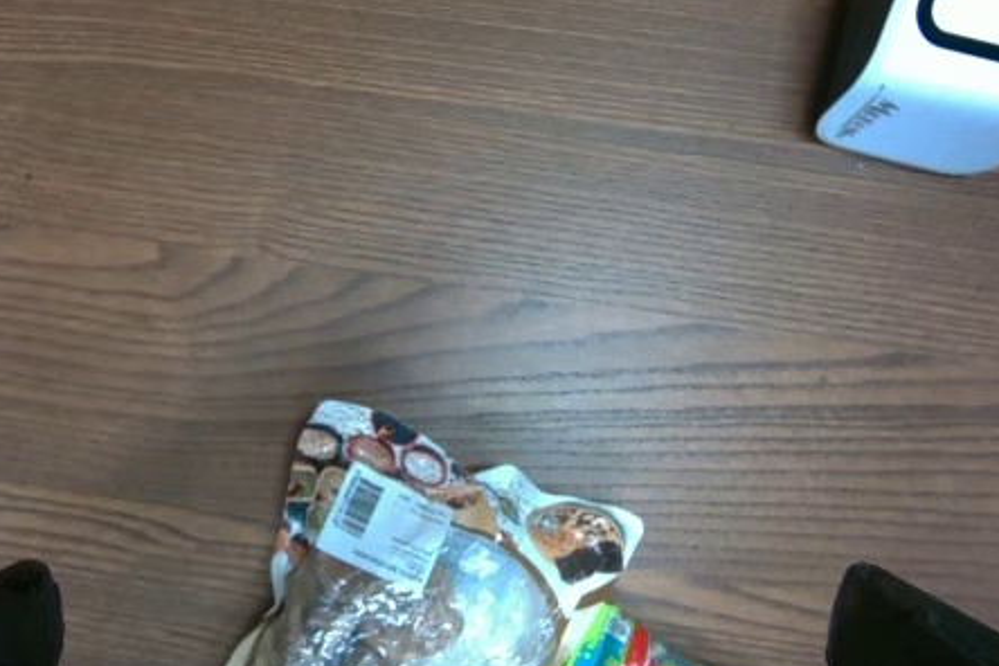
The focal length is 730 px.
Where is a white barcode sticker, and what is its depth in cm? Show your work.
Pixel: (383, 532)
Edge pixels: (333, 504), (437, 552)
Apparent size = sqrt((437 - 333)**2 + (552 - 504)**2) = 115 px
True size ~ 4.8 cm
Distance = focal length * true size / apparent size = 730 * 4.8 / 115 = 30.5 cm
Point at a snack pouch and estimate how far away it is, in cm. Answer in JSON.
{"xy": [444, 568], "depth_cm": 30.3}
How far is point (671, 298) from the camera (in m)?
0.352
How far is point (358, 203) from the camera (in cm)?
35.4
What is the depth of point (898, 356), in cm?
35.1
